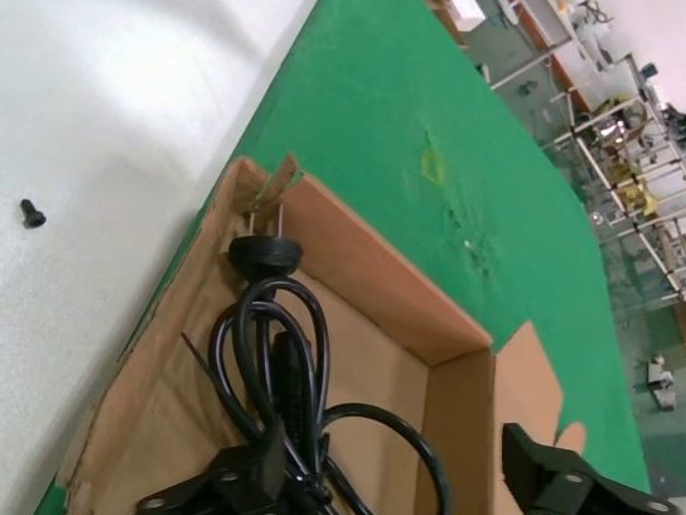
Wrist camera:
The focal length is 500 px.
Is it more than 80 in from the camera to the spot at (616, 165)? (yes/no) yes
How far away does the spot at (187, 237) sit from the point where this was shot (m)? Looks like 0.259 m.
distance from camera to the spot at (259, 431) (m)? Depth: 0.215 m.
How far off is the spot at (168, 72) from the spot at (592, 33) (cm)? Around 292.4 cm, point to point.
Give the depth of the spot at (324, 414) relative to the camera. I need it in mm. It's about 238 mm away.
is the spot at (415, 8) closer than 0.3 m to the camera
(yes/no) no
